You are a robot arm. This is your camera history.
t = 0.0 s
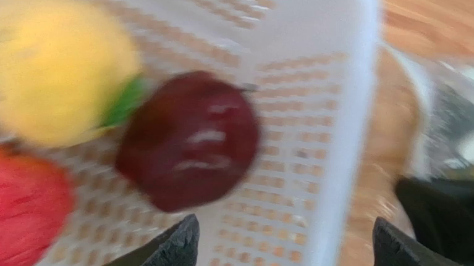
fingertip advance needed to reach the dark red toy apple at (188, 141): 7.3 cm
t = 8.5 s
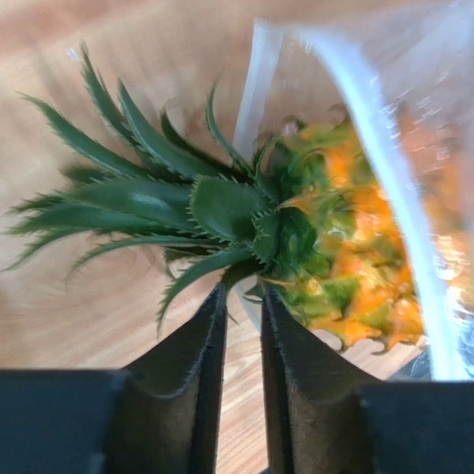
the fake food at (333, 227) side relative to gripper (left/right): right
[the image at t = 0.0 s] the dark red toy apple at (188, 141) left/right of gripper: left
